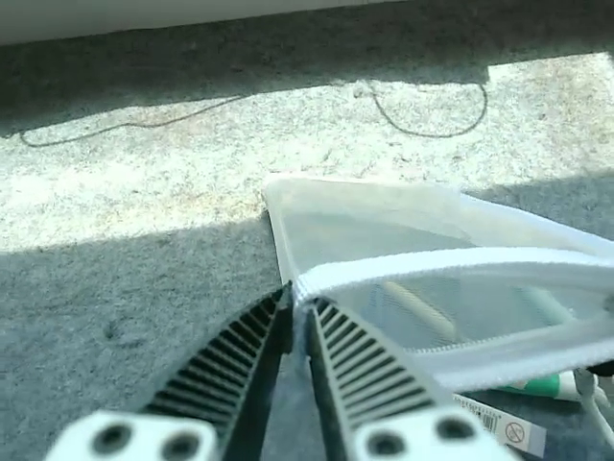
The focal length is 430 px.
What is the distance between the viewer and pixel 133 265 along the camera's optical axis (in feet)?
1.02

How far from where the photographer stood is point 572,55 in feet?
1.33

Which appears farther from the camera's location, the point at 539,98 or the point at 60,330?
the point at 539,98

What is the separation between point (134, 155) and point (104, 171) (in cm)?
2.7

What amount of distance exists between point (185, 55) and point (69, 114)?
0.12 m

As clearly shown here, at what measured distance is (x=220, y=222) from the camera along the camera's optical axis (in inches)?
12.85

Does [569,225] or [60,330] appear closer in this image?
[60,330]

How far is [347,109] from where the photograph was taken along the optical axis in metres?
0.38

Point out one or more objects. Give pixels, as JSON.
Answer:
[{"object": "pouch", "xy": [384, 220]}]

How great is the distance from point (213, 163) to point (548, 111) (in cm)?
28.7

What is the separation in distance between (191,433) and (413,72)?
1.281ft

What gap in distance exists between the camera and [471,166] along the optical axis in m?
0.34

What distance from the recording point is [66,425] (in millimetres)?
258

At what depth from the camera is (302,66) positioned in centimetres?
40.9

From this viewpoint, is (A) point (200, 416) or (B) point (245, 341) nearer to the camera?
(A) point (200, 416)

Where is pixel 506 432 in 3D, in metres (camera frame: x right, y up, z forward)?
(0.109, -0.111, 0.238)

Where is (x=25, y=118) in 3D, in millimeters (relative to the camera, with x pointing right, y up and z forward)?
(-251, 99, 387)

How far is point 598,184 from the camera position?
333mm
